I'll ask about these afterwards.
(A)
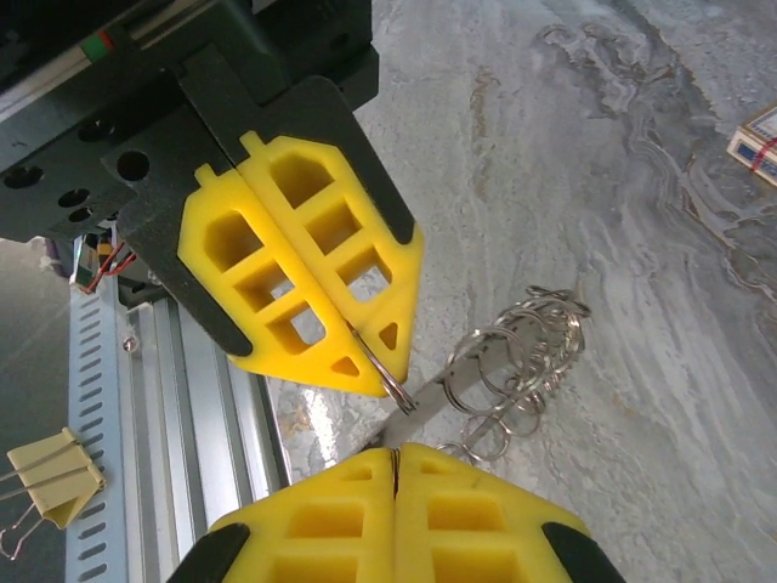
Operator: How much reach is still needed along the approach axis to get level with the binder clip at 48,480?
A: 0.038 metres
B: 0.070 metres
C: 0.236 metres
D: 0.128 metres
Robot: D
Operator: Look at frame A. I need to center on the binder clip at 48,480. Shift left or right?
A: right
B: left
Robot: B
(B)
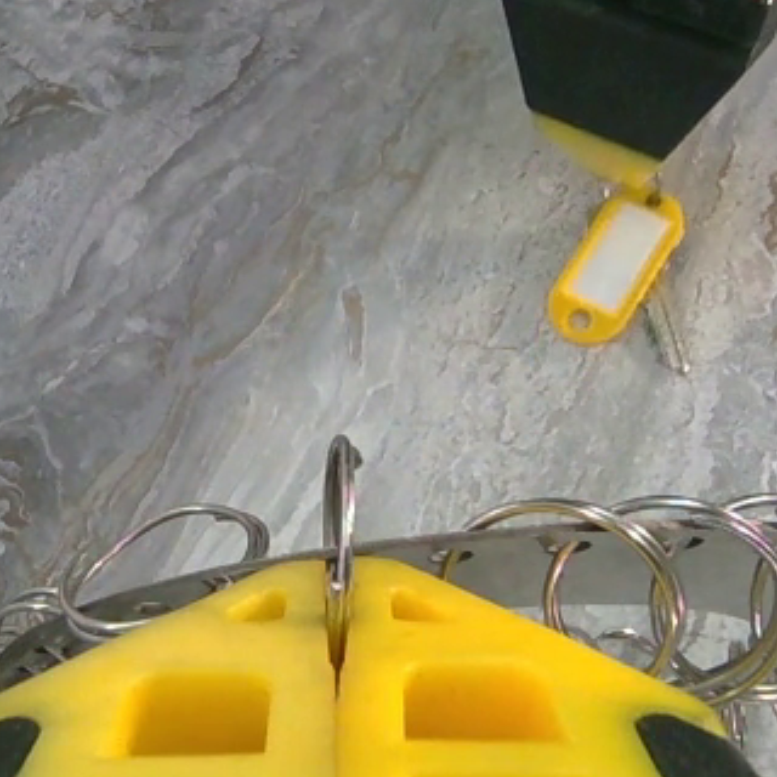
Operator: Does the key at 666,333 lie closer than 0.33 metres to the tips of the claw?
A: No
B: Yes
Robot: B
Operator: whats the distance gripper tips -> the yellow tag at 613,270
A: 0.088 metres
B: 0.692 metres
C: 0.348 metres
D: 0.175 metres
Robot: D
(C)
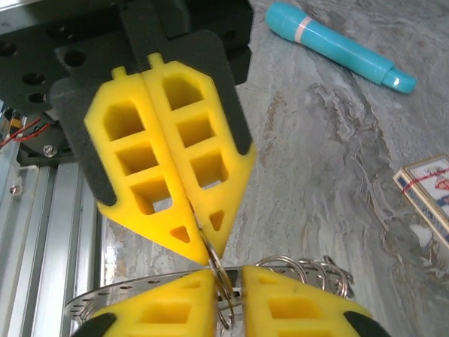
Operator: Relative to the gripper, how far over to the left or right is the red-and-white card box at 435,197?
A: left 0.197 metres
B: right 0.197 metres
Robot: B
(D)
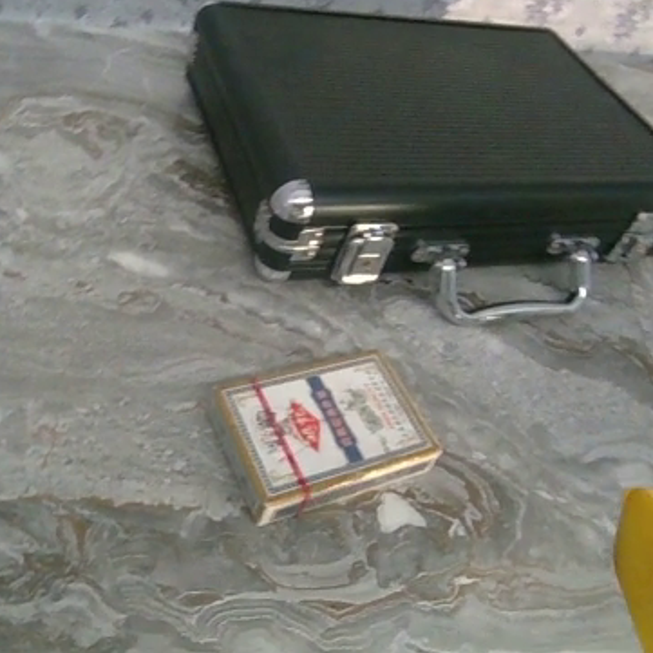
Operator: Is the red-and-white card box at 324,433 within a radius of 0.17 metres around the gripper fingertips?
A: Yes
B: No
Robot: B
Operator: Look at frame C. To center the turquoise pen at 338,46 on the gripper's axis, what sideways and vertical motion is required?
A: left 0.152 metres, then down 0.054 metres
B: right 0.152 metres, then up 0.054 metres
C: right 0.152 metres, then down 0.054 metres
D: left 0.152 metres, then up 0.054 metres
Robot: B
